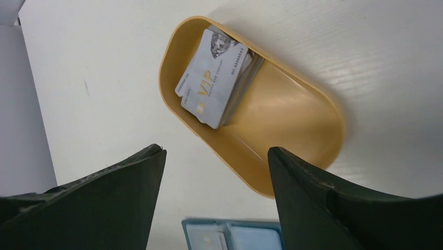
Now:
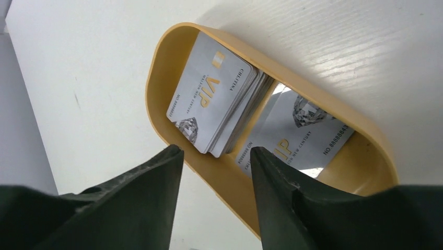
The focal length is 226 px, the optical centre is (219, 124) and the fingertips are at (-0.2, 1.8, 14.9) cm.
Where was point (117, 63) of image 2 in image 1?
[129, 53]
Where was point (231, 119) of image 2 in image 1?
[231, 97]
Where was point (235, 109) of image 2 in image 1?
[235, 87]
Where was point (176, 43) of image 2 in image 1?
[188, 34]
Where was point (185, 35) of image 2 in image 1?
[196, 28]
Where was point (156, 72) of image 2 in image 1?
[170, 56]
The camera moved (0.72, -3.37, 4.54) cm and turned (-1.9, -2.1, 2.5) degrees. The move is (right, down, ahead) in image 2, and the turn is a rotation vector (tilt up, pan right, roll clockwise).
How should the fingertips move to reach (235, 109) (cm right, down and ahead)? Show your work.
Match in image 1: (235, 87)
Lens distortion: small
Without the rotation = (235, 87) rotated by (1.9, 2.1, -2.5) degrees = (242, 78)
Disparity in y = 78 - 109 = -31 px
Pixels from centre = 78 - 124 = -46 px
Depth = (focal length * move down - pixels from centre * move ahead) / disparity = (226 * (-3.37) - (-46) * 4.54) / (-31) = (-761.62 - (-208.84)) / (-31) = -552.78 / (-31) = 17.8 cm
Right of the camera = (x - centre x) * depth / focal length = (235 - 219) * 17.8 / 226 = 1.3 cm
Down from the camera = (y - centre y) * depth / focal length = (109 - 124) * 17.8 / 226 = -1.2 cm
From the fingertips = (right, down, depth) - fingertips = (1.3, -1.2, 17.8) - (-0.2, 1.8, 14.9) = (1.5, -3.0, 2.9) cm
Between the fingers? no
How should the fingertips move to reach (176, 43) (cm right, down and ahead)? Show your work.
Match in image 1: (188, 34)
Lens distortion: small
Without the rotation = (188, 34) rotated by (1.9, 2.1, -2.5) degrees = (192, 27)
Disparity in x = 192 - 176 = 16 px
Pixels from centre = 192 - 219 = -27 px
Depth = (focal length * move right - pixels from centre * move ahead) / disparity = (226 * 0.72 - (-27) * 4.54) / 16 = (162.72 - (-122.58)) / 16 = 285.3 / 16 = 17.8 cm
Right of the camera = (x - centre x) * depth / focal length = (176 - 219) * 17.8 / 226 = -3.4 cm
Down from the camera = (y - centre y) * depth / focal length = (43 - 124) * 17.8 / 226 = -6.4 cm
From the fingertips = (right, down, depth) - fingertips = (-3.4, -6.4, 17.8) - (-0.2, 1.8, 14.9) = (-3.2, -8.2, 2.9) cm
Between the fingers? no
